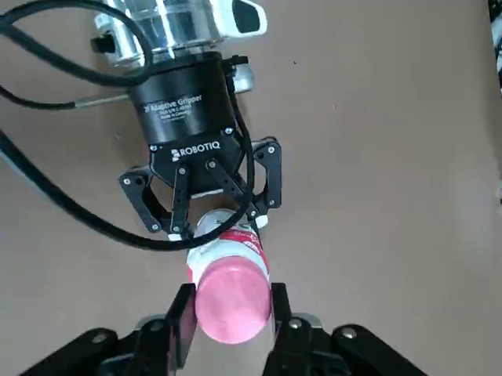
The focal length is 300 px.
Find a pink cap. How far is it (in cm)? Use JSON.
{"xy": [232, 300], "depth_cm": 15.8}
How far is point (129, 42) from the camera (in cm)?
17.2
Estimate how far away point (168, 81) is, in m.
0.190
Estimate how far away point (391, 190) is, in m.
0.394
